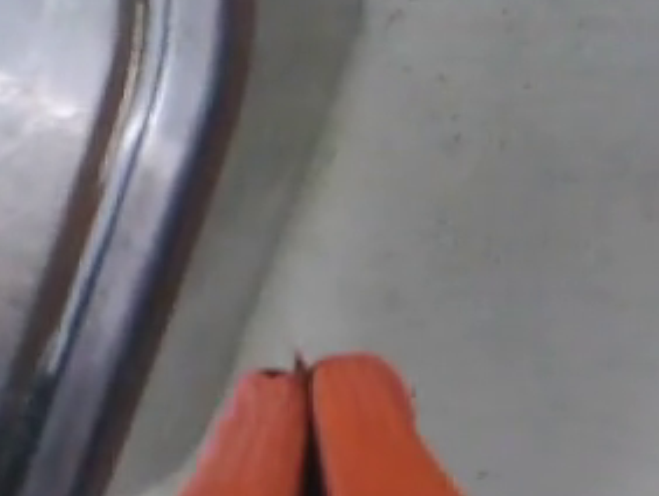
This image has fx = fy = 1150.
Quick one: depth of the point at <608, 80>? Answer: 17.8cm
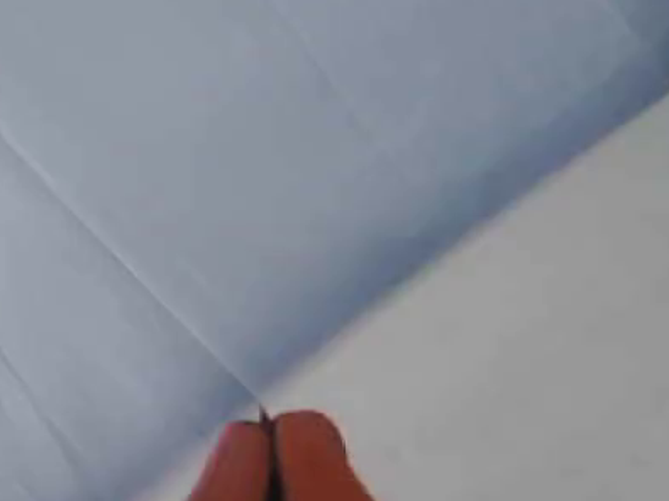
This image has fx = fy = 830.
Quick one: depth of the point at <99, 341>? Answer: 73.4cm
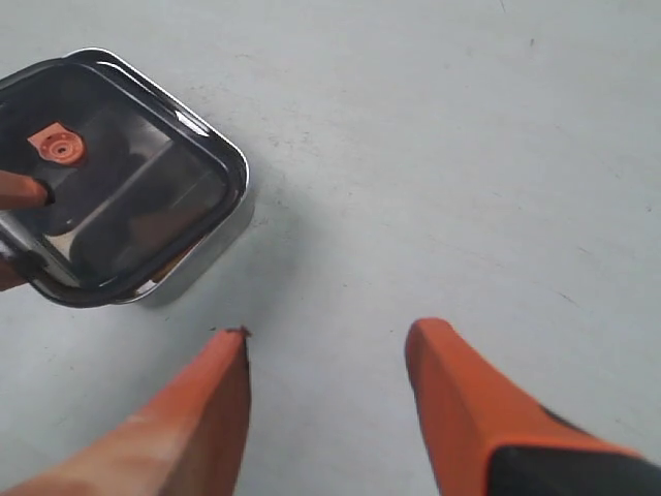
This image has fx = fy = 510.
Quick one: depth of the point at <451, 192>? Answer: 42.8cm
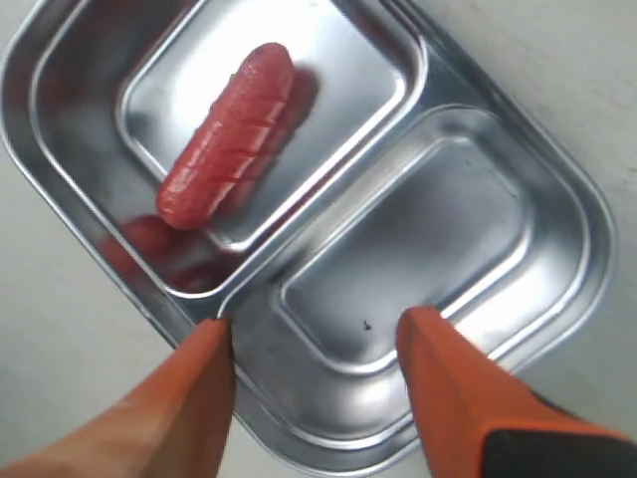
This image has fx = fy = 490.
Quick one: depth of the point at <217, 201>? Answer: 22.8cm
